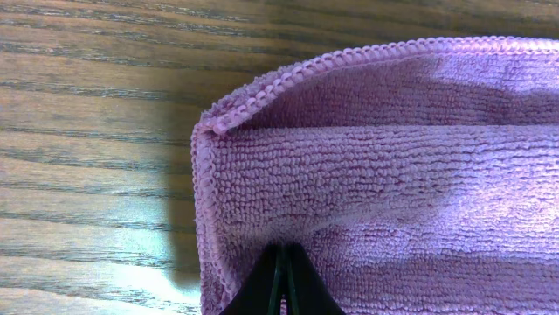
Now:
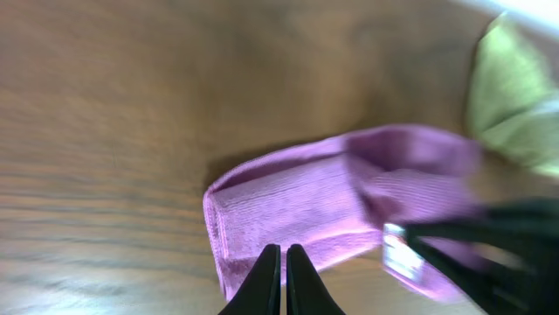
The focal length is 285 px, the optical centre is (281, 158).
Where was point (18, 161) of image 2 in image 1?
[98, 61]
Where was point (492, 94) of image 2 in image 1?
out of view
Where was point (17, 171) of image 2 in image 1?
[99, 85]
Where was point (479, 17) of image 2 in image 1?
out of view
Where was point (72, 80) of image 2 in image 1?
out of view
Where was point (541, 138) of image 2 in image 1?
out of view
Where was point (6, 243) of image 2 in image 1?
[110, 235]
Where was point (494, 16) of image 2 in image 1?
out of view
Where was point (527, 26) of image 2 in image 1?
out of view
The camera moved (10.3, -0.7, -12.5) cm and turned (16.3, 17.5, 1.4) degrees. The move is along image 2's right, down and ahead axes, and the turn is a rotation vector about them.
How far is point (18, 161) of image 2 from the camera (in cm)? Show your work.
In image 1: (98, 61)
Lens distortion: small
Corrected for the turn = (98, 61) rotated by (-16.3, -17.5, -1.4) degrees = (-44, 137)
Disparity in x = -44 - 18 = -62 px
Pixels from centre = -44 - 281 = -325 px
Depth = (focal length * move right - pixels from centre * move ahead) / disparity = (285 * 10.3 - (-325) * (-12.5)) / (-62) = (2935.5 - 4062.5) / (-62) = -1127 / (-62) = 18.2 cm
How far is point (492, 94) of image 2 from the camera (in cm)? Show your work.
In image 1: out of view, so can't triangulate
Estimated depth: about 37.4 cm
